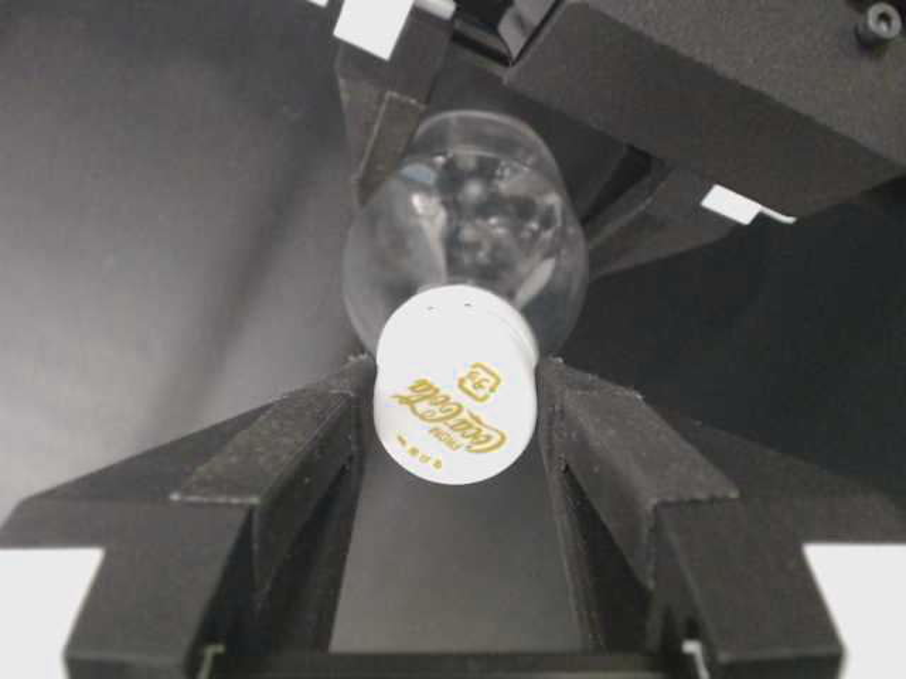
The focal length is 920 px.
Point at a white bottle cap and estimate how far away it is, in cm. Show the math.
Pixel: (457, 352)
Edge pixels: (453, 484), (458, 285)
Apparent size = √((458 − 453)² + (484 − 285)²) = 199 px
True size ≈ 3.5 cm
Distance from the camera = focal length × true size / apparent size = 920 × 3.5 / 199 = 16.2 cm
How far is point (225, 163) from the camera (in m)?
0.305
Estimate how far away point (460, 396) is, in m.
0.151
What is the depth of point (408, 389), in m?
0.150
